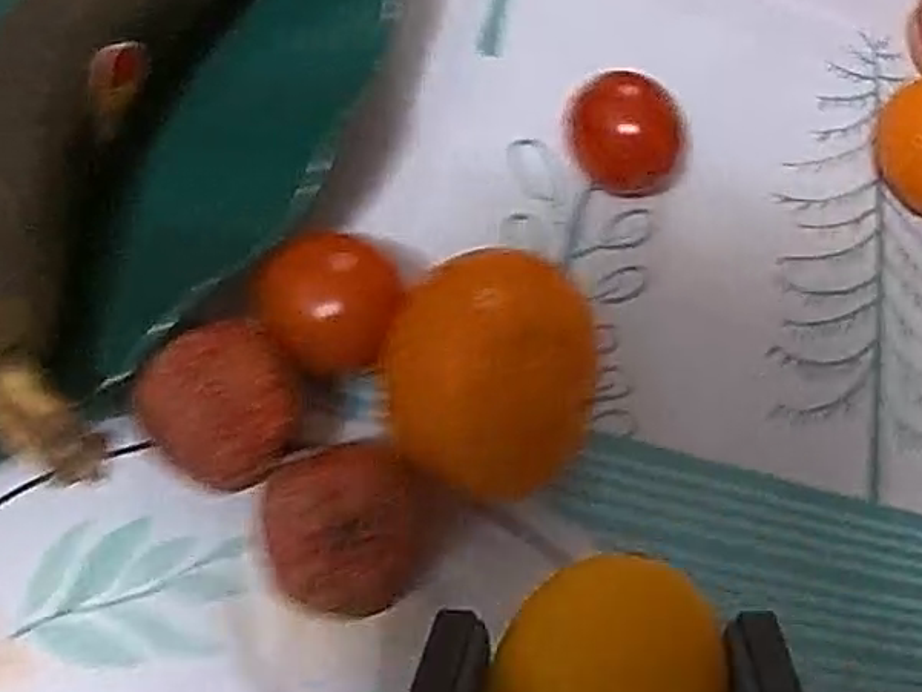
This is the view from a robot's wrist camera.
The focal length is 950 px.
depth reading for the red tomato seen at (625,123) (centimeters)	20
